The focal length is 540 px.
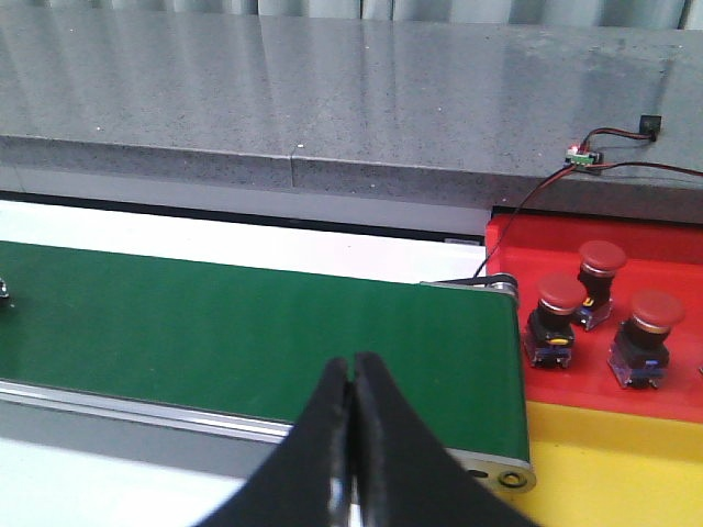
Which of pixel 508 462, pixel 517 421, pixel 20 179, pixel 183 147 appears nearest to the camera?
pixel 508 462

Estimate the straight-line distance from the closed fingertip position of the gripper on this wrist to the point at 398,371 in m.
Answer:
0.264

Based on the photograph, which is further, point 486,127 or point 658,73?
point 658,73

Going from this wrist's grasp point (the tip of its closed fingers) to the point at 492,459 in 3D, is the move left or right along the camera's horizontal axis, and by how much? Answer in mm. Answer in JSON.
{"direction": "right", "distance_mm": 81}

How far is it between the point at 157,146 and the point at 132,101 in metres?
0.159

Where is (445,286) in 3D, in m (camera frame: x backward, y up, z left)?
(-0.444, -0.029, -0.080)

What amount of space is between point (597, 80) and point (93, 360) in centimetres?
72.7

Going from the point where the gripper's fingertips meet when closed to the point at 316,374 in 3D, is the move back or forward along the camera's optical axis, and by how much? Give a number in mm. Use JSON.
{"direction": "forward", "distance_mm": 256}

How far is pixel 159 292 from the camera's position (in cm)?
44.5

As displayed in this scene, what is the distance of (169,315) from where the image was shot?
42.3 centimetres

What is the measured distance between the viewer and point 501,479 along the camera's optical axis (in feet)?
1.056

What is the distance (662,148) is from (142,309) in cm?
54.7

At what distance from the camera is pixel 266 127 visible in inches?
25.38

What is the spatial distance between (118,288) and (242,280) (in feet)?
0.335

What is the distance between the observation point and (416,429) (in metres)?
0.083

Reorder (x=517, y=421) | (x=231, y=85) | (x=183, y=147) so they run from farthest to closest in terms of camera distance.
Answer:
(x=231, y=85)
(x=183, y=147)
(x=517, y=421)

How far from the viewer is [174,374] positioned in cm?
37.3

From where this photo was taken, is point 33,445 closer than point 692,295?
Yes

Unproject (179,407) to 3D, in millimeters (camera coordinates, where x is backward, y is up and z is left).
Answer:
(-353, -102, 109)

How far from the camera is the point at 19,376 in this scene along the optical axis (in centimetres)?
37.7

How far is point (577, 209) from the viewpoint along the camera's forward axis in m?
0.550

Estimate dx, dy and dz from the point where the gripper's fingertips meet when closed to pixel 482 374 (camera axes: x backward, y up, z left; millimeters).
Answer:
(-253, -53, -89)

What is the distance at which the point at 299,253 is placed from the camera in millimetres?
603

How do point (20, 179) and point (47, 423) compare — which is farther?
point (20, 179)

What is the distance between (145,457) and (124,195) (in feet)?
1.232

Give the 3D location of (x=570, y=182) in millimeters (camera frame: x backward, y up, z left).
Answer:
(-535, 67, -218)

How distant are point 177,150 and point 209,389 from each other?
330 mm
